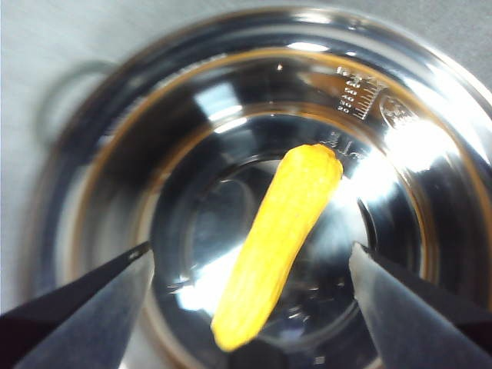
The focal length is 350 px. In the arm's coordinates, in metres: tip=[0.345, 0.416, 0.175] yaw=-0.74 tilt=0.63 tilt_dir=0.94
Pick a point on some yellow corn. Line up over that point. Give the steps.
Yellow corn: pixel (278, 242)
Where the gripper would land: (260, 257)
Offset right in the image ≈ 0.011 m
Offset up in the image ≈ 0.009 m
Image right, in the arm's axes = (cos(yaw), sin(yaw)) = (cos(-0.74), sin(-0.74)) = (0.738, -0.674)
Image up, in the arm's axes = (-sin(yaw), cos(yaw)) = (0.674, 0.738)
Move = offset right * image right + offset up * image up = 0.011 * (0.738, -0.674) + 0.009 * (0.674, 0.738) = (0.014, -0.001) m
Goal = tip + move = (0.345, 0.416) + (0.014, -0.001) = (0.359, 0.415) m
Distance to move = sqrt(0.014^2 + (-0.001)^2) = 0.014 m
Lined up to begin with (within 0.02 m)? 0.014 < 0.02, so yes
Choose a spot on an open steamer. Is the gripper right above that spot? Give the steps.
Open steamer: pixel (93, 193)
Where the gripper would land: (260, 257)
Offset right in the image ≈ -0.089 m
Offset up in the image ≈ 0.032 m
Image right, in the arm's axes = (cos(yaw), sin(yaw)) = (cos(-0.74), sin(-0.74)) = (0.738, -0.674)
Image up, in the arm's axes = (-sin(yaw), cos(yaw)) = (0.674, 0.738)
Move = offset right * image right + offset up * image up = -0.089 * (0.738, -0.674) + 0.032 * (0.674, 0.738) = (-0.044, 0.084) m
Goal = tip + move = (0.345, 0.416) + (-0.044, 0.084) = (0.301, 0.500) m
Distance to move = sqrt((-0.044)^2 + 0.084^2) = 0.095 m
Lined up (within 0.02 m)? 0.095 >= 0.02, so no
